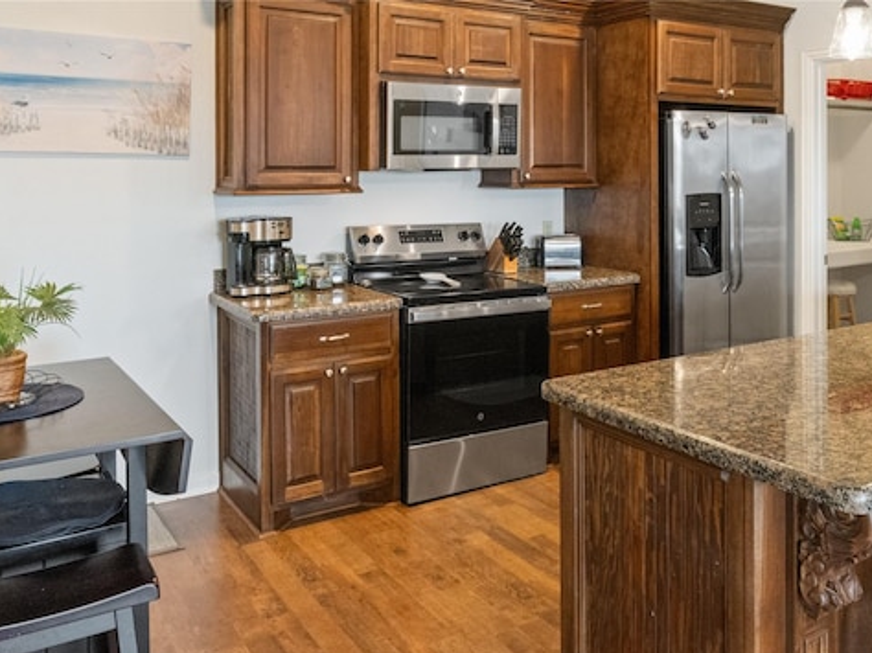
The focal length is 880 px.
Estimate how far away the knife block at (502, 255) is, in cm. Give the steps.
Opposite edges: (503, 236), (503, 274)
Actual span ≈ 20.5 cm
Span in pixels = 274 − 236 = 38 px
Depth = focal length × actual span ÷ span in pixels = 880 × 20.5 ÷ 38 = 474.7 cm
